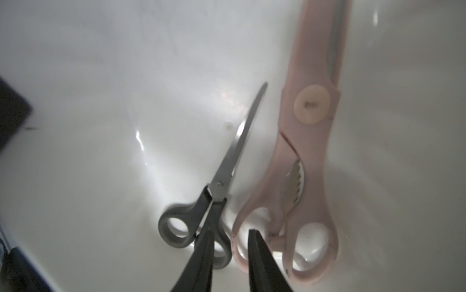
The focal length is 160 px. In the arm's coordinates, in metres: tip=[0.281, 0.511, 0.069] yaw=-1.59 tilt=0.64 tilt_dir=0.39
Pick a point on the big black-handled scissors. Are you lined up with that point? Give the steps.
Big black-handled scissors: at (190, 213)
Going straight down, the gripper lands at: (238, 229)
Error right in the picture ≈ -0.036 m
Error up in the picture ≈ 0.007 m
Picture right, in the arm's axes = (cos(yaw), sin(yaw)) = (cos(-1.59), sin(-1.59)) = (-0.019, -1.000)
Picture up, in the arm's axes = (-sin(yaw), cos(yaw)) = (1.000, -0.019)
Move = error right · picture right + error up · picture up = -0.036 · (-0.019, -1.000) + 0.007 · (1.000, -0.019) = (0.008, 0.036) m
Target = tip + move = (0.281, 0.511) + (0.008, 0.036) = (0.289, 0.547) m
Length of the move = √(0.008² + 0.036²) = 0.037 m
Lined up (within 0.02 m)? 0.037 ≥ 0.02, so no
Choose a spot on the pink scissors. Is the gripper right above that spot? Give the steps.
Pink scissors: at (309, 92)
Going straight down, the gripper lands at: (238, 229)
Error right in the picture ≈ 0.043 m
Error up in the picture ≈ 0.071 m
Picture right, in the arm's axes = (cos(yaw), sin(yaw)) = (cos(-1.59), sin(-1.59)) = (-0.019, -1.000)
Picture up, in the arm's axes = (-sin(yaw), cos(yaw)) = (1.000, -0.019)
Move = error right · picture right + error up · picture up = 0.043 · (-0.019, -1.000) + 0.071 · (1.000, -0.019) = (0.070, -0.044) m
Target = tip + move = (0.281, 0.511) + (0.070, -0.044) = (0.351, 0.467) m
Length of the move = √(0.070² + (-0.044)²) = 0.083 m
Lined up (within 0.02 m)? 0.083 ≥ 0.02, so no
